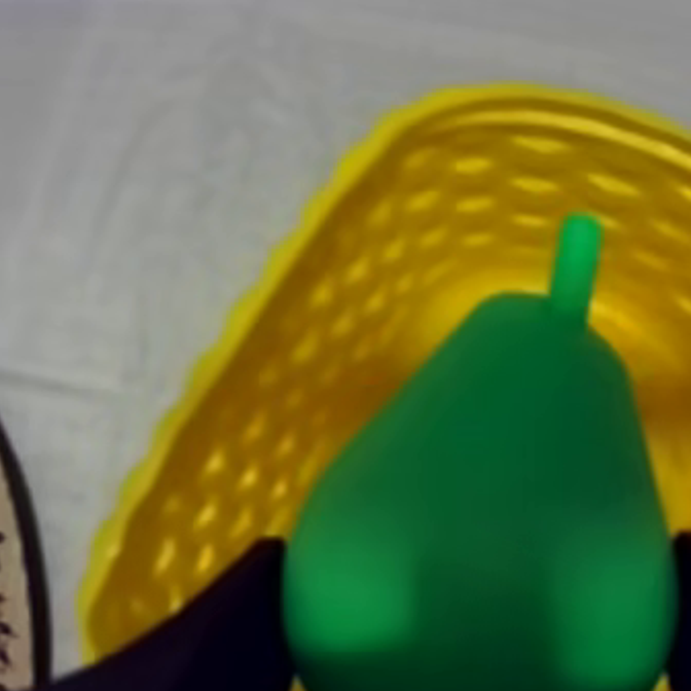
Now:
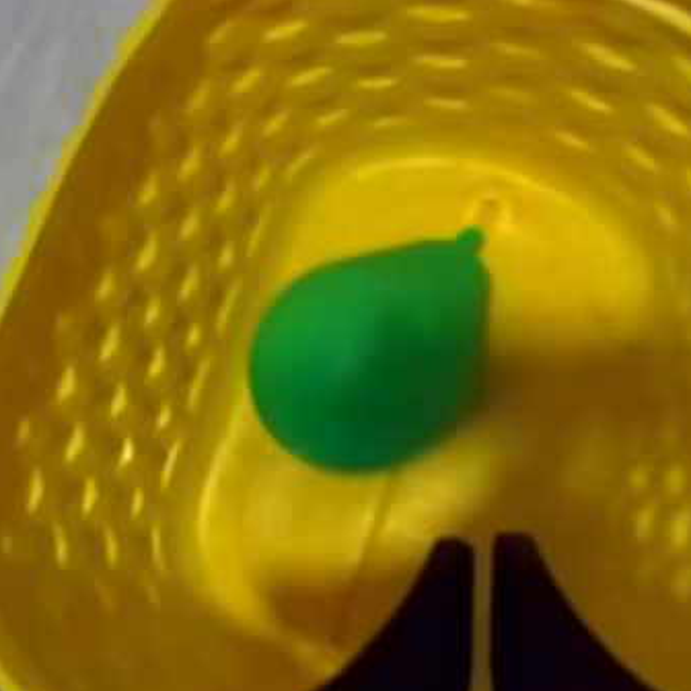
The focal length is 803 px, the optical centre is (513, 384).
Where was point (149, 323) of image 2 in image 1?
[290, 409]
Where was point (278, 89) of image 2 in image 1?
[446, 211]
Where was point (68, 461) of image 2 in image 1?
[198, 527]
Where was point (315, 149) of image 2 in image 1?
[455, 262]
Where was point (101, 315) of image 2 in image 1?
[255, 403]
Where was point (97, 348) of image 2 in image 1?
[243, 432]
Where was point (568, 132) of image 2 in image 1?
[687, 300]
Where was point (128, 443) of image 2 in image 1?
[246, 512]
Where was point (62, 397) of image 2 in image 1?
[208, 472]
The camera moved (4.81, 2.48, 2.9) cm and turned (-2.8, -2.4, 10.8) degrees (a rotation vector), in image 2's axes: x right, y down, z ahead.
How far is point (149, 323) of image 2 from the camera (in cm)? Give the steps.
Match in image 1: (290, 409)
Lens distortion: too large to triangulate
Estimated depth ≈ 21.3 cm
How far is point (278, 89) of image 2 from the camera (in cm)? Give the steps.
Match in image 1: (446, 211)
Lens distortion: too large to triangulate
Estimated depth ≈ 22.6 cm
